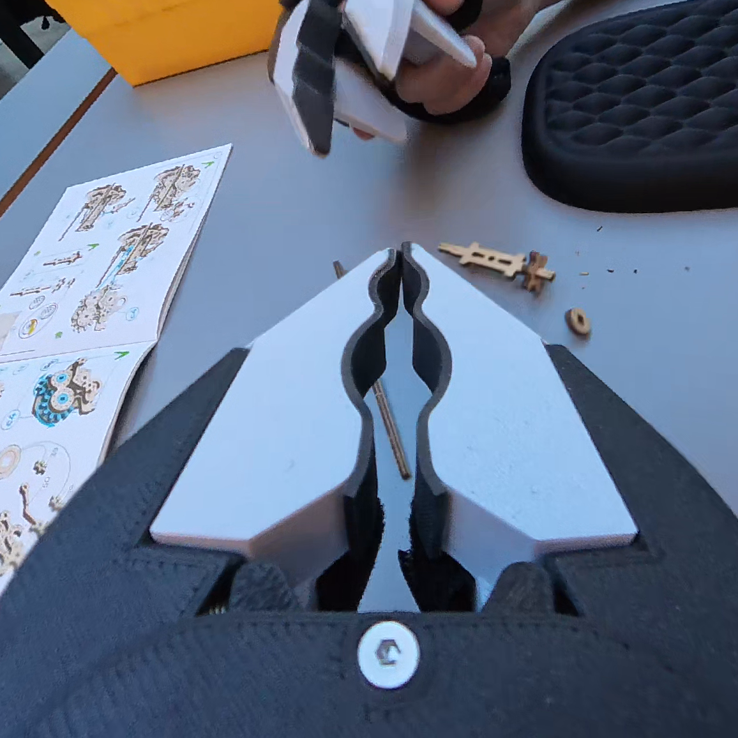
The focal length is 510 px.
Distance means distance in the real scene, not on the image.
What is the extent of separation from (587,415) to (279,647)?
5.4 centimetres

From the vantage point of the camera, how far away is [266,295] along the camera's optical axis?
0.249m

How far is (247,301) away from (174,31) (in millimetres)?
283

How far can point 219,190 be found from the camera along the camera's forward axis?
30.9 cm

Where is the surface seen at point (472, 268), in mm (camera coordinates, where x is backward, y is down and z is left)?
(-211, -45, -44)

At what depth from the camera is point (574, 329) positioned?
17.9cm

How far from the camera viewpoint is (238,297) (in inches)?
10.05

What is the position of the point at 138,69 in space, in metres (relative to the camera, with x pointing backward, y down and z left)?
(-0.422, -0.261, 0.197)

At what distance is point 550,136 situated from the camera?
208 millimetres

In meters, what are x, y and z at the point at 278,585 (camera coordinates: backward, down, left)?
(-0.064, 0.024, 0.010)

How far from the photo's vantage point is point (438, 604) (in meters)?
0.160

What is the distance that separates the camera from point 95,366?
25.9 cm

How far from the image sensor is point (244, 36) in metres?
0.378

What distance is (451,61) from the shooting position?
0.217 metres
